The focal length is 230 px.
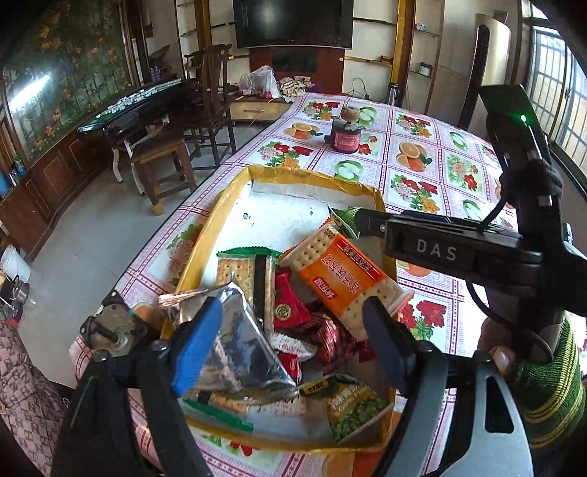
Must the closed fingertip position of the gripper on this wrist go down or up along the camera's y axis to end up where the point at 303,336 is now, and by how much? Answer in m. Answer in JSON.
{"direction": "down", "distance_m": 0.043}

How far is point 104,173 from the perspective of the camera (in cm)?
180.5

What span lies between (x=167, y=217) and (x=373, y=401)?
152.5 cm

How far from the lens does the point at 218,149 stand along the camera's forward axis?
1.697 metres

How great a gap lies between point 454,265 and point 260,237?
216mm

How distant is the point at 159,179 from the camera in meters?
1.498

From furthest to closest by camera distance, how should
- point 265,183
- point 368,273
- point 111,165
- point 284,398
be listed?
point 111,165 → point 265,183 → point 368,273 → point 284,398

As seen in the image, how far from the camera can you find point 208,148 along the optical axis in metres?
1.825

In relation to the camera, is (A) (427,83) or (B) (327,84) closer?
(A) (427,83)

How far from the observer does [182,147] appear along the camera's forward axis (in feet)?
4.027

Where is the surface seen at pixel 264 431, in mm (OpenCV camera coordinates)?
(-22, 154, 134)

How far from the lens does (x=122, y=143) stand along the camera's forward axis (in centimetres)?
122.6

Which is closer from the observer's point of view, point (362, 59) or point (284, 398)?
point (284, 398)

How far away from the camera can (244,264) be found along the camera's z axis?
0.588ft

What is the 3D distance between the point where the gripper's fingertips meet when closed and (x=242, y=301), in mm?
33

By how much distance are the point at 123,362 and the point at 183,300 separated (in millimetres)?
84

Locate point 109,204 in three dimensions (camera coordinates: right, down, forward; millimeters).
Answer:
(-1548, -316, 1442)

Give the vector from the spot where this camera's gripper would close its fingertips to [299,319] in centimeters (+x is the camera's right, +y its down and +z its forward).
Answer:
(0.6, 2.8, 4.5)

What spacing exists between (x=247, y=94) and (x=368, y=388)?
8.319ft

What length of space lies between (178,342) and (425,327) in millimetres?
224

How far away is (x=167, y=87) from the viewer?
1.167m

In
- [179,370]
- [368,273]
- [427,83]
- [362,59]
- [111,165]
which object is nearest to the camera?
[179,370]

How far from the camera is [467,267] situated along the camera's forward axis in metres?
0.071

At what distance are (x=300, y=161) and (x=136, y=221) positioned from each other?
4.716 feet

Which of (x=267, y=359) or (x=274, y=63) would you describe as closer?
(x=267, y=359)

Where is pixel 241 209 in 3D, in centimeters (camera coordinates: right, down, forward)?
(-6.3, -4.2, 28.3)

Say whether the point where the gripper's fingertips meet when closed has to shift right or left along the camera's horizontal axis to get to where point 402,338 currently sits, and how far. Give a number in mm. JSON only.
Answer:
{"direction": "right", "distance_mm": 43}
